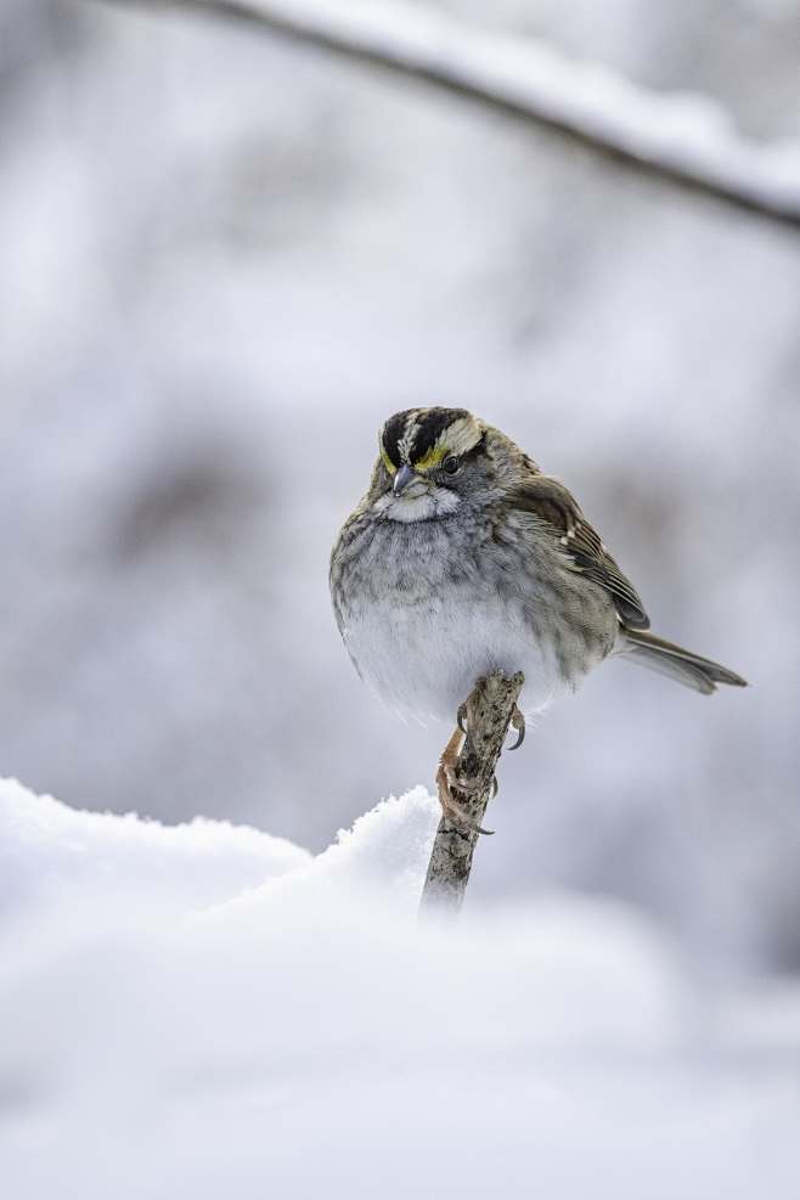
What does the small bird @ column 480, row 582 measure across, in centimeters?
7.5 centimeters

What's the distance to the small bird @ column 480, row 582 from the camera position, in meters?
0.541 meters

